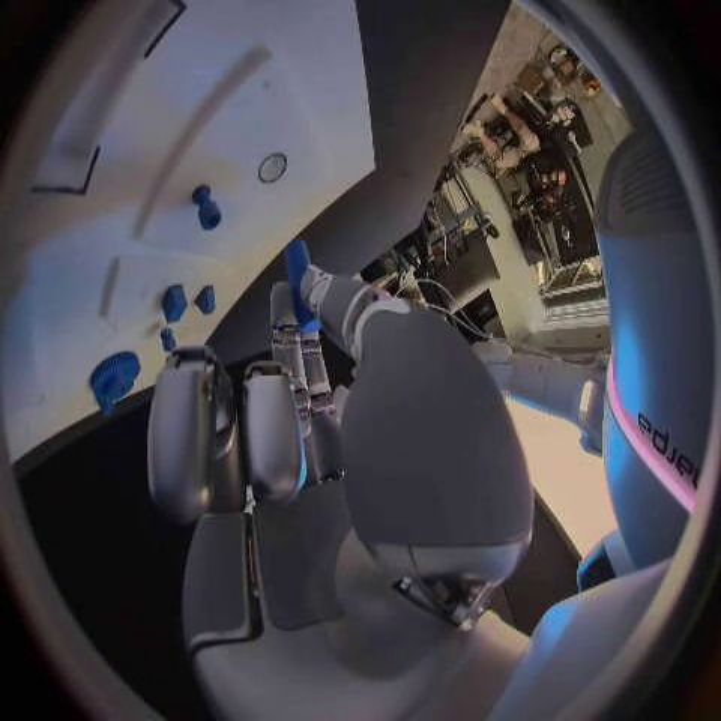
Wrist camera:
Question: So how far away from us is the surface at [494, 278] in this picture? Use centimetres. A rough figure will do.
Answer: 117 centimetres

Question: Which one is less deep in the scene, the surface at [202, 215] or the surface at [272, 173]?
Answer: the surface at [202, 215]

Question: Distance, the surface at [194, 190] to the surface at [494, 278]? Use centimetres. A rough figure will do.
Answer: 158 centimetres

